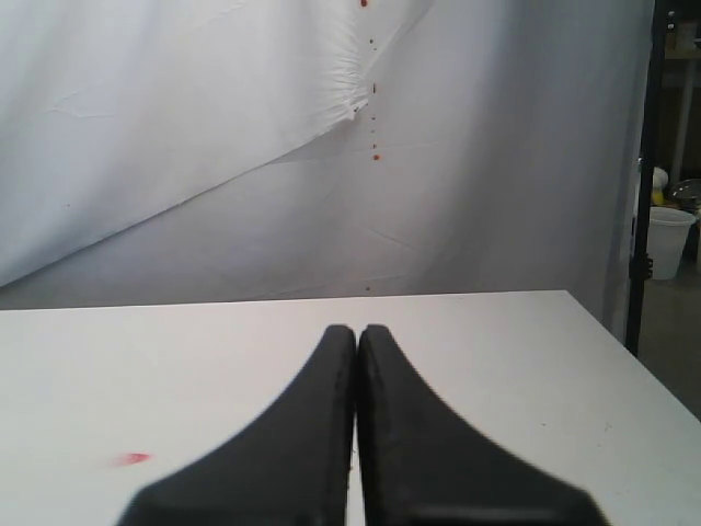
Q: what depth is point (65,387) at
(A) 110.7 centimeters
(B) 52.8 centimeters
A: B
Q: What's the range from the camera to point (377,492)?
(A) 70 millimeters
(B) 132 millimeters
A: A
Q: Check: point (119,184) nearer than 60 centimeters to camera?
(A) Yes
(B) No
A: B
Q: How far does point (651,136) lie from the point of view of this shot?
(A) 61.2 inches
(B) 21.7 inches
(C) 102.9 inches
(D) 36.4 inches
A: D
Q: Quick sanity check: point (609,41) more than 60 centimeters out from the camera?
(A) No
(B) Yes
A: B
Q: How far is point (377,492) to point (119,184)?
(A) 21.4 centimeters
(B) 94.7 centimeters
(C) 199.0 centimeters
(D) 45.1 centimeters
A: B
